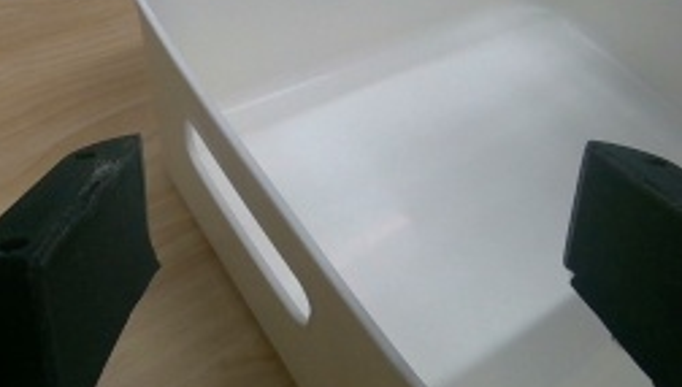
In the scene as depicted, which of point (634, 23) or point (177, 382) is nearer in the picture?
point (177, 382)

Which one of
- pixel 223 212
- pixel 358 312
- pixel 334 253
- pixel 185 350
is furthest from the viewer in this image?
pixel 334 253

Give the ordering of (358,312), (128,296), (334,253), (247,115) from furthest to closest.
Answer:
(247,115) > (334,253) > (358,312) > (128,296)

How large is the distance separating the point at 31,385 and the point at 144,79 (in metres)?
0.23

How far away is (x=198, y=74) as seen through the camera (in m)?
0.24

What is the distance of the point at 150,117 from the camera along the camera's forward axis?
264mm

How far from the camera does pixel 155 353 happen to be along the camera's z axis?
0.20 meters

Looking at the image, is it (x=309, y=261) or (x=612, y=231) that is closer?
(x=612, y=231)

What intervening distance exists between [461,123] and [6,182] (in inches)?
8.24

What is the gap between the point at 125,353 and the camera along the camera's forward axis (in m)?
0.20

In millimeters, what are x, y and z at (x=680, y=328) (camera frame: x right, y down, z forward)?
(44, 18, 81)

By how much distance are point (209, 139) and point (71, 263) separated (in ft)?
0.31

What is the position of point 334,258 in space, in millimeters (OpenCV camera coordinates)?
(-3, 26, 240)

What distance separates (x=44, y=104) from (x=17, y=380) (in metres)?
0.22

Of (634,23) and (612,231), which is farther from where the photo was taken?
(634,23)

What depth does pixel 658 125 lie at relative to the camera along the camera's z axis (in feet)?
1.05

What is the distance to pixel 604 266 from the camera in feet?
0.32

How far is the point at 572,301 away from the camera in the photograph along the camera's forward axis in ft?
0.82

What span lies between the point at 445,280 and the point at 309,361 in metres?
0.09

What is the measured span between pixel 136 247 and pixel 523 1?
0.33m

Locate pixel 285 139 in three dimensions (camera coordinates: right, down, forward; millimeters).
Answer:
(-26, -25, 269)

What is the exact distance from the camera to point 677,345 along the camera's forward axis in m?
0.08

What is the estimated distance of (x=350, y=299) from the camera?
5.04 inches
